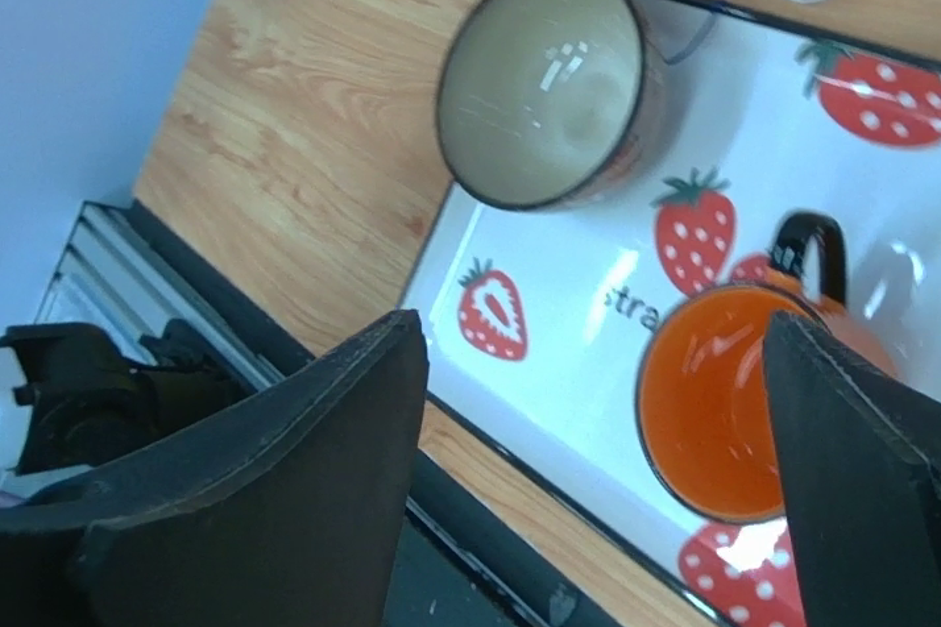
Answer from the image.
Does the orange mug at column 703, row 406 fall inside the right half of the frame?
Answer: yes
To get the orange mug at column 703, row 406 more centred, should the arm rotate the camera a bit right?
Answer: yes
